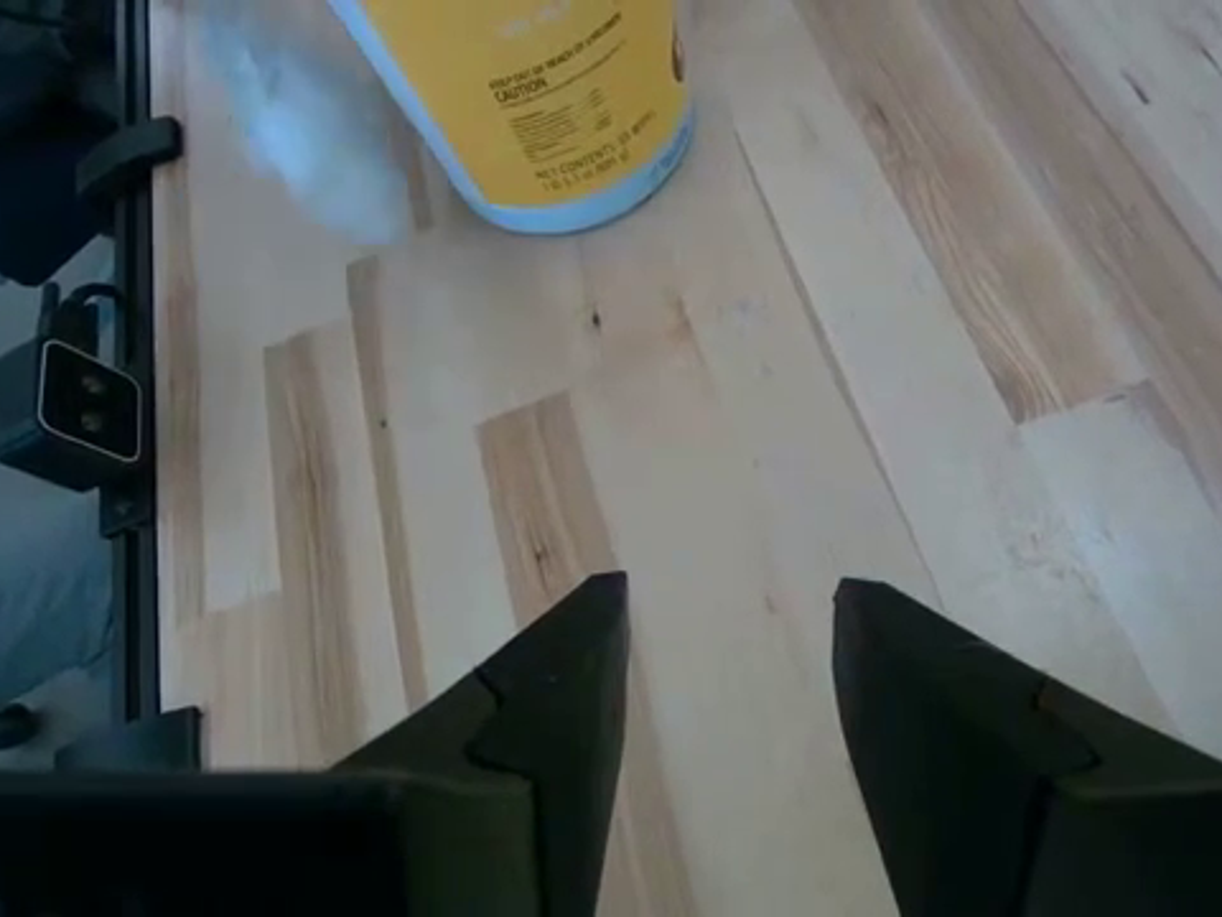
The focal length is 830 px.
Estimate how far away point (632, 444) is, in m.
0.296
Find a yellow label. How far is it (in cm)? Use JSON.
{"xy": [546, 77], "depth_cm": 27.3}
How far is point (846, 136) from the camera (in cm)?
32.2
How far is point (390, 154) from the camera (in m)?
0.381
